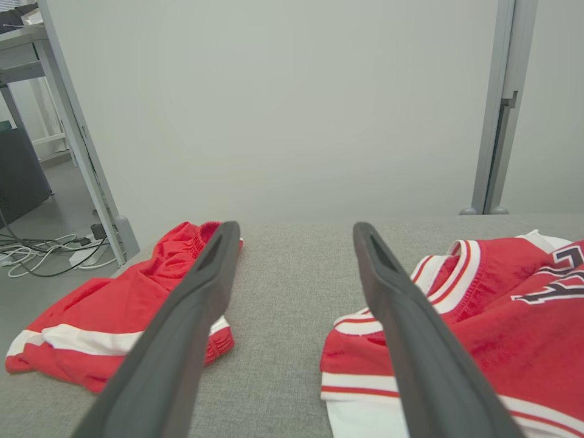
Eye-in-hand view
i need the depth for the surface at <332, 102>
25.7 inches

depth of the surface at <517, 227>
14.9 inches

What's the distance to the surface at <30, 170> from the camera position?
70.3 inches

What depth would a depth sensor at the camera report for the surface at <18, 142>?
67.5 inches

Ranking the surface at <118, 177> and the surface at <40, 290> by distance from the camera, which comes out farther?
the surface at <40, 290>

